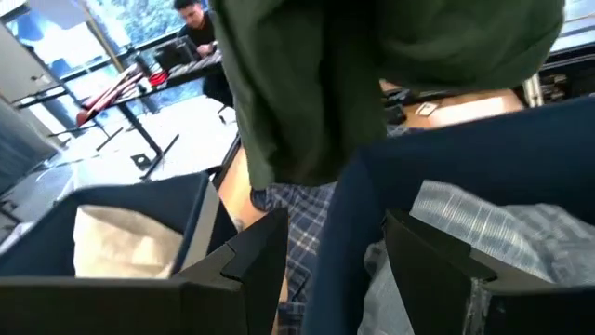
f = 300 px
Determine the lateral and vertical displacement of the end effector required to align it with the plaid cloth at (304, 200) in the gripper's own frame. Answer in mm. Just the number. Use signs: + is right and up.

(-4, -183)

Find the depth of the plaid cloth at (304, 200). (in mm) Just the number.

547

